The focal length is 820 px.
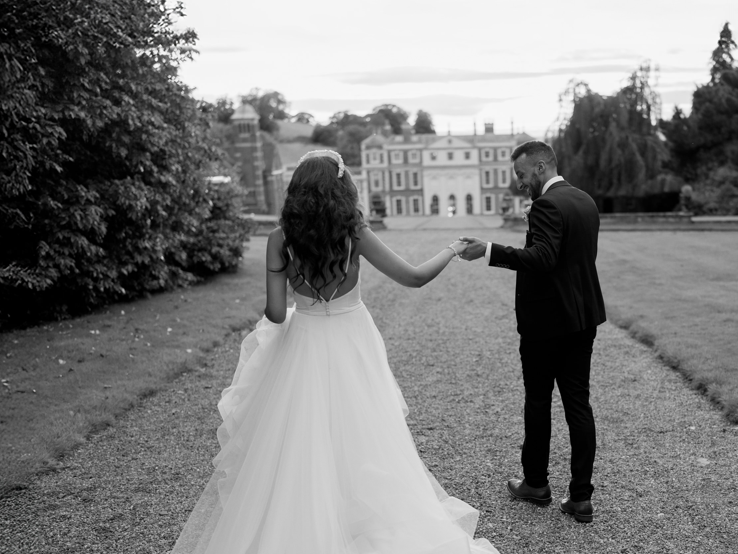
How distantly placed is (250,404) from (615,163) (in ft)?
118

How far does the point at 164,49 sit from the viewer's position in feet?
46.6

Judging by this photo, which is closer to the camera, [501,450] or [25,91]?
[501,450]

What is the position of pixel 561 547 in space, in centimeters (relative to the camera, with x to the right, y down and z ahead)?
(103, 146, 427)

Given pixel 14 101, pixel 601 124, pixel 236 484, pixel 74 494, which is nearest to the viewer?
pixel 236 484

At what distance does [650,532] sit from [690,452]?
4.98ft

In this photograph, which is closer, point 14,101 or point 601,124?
point 14,101

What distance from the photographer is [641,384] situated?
7.75 meters

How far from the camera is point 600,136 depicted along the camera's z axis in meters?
37.8

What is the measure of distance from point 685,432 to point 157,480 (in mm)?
3960

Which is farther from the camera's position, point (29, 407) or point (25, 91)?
point (25, 91)

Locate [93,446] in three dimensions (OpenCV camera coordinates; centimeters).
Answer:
(-212, 132, 653)

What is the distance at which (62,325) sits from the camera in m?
12.1

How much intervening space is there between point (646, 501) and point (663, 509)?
145 mm

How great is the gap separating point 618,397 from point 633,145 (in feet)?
106

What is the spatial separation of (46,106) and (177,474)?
7159 mm

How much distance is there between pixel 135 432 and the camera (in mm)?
6864

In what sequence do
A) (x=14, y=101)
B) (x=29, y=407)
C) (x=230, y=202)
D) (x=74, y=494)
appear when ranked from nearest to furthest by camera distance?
(x=74, y=494) → (x=29, y=407) → (x=14, y=101) → (x=230, y=202)

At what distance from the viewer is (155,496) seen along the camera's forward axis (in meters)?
5.34

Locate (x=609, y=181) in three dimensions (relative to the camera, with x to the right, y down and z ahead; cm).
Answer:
(1135, -451, 3789)

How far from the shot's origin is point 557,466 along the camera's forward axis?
5536 mm

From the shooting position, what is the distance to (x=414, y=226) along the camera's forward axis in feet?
157

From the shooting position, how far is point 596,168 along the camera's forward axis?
3807cm
